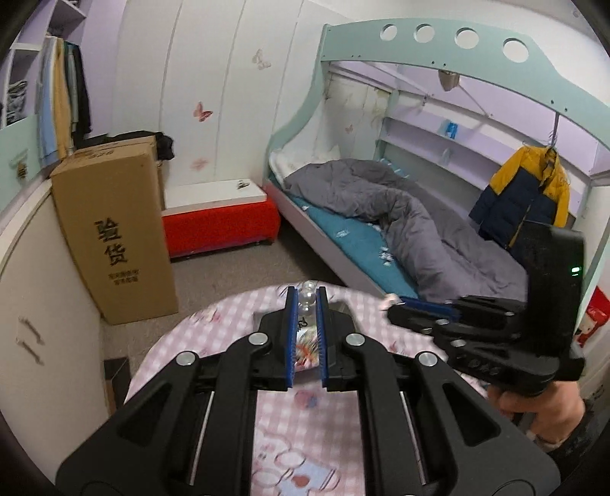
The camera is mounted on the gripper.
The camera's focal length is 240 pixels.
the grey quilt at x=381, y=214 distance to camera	1.26 m
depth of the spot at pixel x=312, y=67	1.39 m
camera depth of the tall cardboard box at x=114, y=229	0.67 m
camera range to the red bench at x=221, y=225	1.35 m
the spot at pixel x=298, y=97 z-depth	1.48 m
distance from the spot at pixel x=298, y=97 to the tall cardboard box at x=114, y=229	1.43 m
